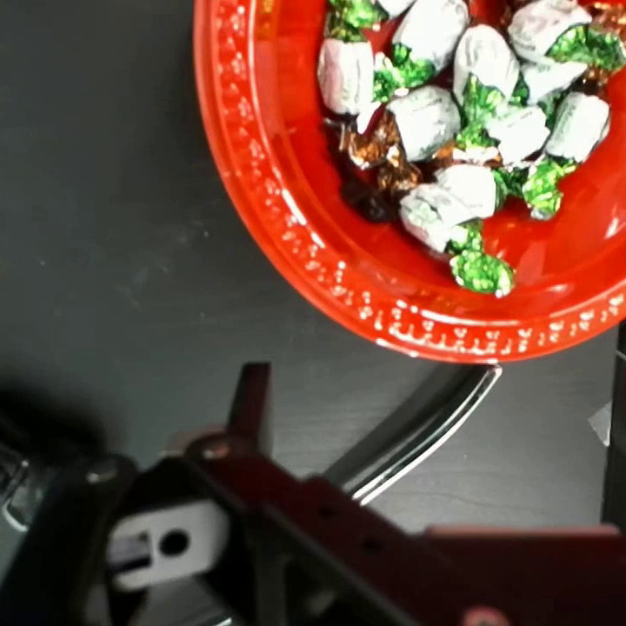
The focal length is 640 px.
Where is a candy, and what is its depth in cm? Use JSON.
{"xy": [431, 46], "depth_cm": 19.8}
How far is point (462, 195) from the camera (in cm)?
20.3
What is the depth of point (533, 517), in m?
0.277
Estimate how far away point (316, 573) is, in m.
0.083
